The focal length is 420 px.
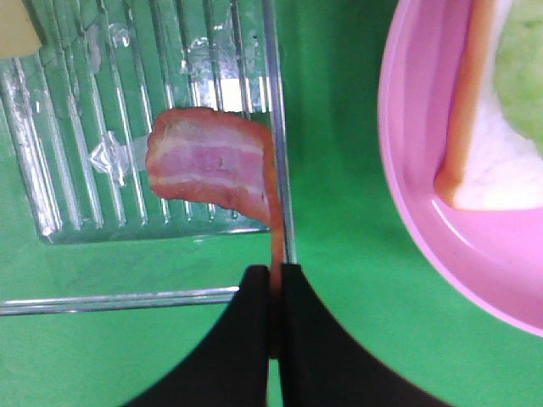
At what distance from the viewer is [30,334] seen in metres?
0.226

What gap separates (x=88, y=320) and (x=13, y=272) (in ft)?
0.146

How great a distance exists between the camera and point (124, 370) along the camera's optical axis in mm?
229

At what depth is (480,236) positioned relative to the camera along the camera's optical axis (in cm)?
18.8

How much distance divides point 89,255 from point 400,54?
0.559 ft

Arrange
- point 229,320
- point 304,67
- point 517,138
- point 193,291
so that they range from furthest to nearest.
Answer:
point 193,291 > point 304,67 > point 517,138 > point 229,320

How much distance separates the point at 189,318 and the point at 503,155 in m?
0.163

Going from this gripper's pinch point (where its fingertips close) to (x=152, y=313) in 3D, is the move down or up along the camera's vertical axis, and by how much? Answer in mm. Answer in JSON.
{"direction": "down", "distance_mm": 35}

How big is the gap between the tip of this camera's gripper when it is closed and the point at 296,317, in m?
0.034

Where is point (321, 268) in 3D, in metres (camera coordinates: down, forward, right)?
(0.041, 0.205, 0.026)

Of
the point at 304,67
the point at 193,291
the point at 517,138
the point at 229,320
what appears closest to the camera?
the point at 229,320

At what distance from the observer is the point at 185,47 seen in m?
0.179

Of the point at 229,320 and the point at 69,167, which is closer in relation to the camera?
the point at 229,320

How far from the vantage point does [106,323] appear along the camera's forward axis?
0.221 metres

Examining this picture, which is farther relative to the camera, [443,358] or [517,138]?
[443,358]

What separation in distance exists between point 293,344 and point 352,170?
12.2 centimetres

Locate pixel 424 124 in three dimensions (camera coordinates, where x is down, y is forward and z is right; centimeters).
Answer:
(-2.5, 17.3, 6.4)

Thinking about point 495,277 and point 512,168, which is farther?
point 495,277

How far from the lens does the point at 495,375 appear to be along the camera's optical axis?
217 mm

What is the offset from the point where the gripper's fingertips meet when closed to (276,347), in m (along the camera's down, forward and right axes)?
(0.011, -0.010, 0.002)

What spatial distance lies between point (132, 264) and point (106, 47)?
10.3 cm

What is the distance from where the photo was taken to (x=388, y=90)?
15.0 centimetres

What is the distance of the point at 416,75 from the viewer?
16.4 cm

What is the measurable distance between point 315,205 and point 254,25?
84mm

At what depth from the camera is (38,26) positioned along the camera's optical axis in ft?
0.590

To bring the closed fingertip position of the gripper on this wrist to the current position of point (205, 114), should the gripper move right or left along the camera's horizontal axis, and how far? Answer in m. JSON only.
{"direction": "left", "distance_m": 0.027}

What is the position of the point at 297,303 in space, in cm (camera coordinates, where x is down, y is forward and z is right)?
(2.7, 9.4, 0.6)
